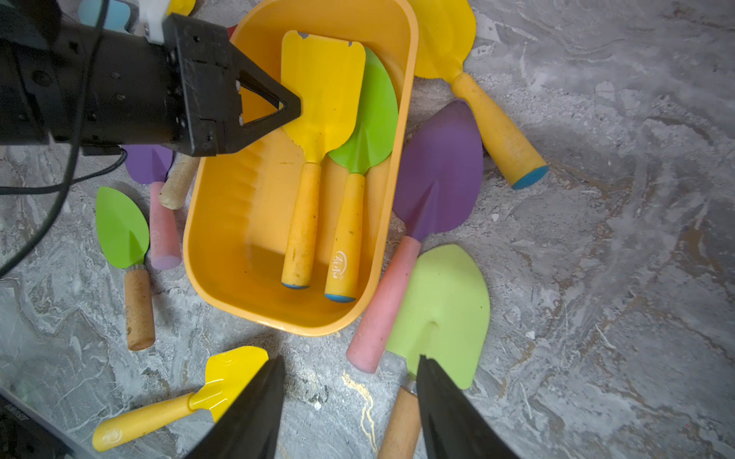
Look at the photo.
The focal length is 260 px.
### fingertips to the light green shovel at column 445, row 310, forward component along the approach axis only?
The light green shovel at column 445, row 310: 0.098 metres.

### distance gripper fingertips→the storage box at column 200, row 222?
Around 0.198 metres to the storage box at column 200, row 222.

### Does the light green shovel at column 445, row 310 appear on the left or right relative to the tool tip?
Confirmed: right.

